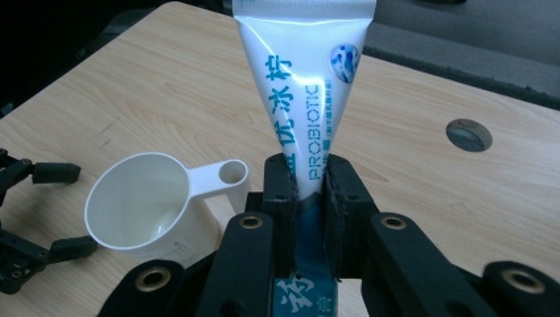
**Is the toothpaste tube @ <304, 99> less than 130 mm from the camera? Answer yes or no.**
Yes

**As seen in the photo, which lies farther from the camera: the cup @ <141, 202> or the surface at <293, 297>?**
The cup @ <141, 202>

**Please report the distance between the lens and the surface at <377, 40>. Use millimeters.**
1389 mm

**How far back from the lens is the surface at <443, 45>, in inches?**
52.6 in

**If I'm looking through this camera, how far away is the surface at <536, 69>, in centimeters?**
121.9 cm

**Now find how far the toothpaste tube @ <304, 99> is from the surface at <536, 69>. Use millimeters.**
1618 mm

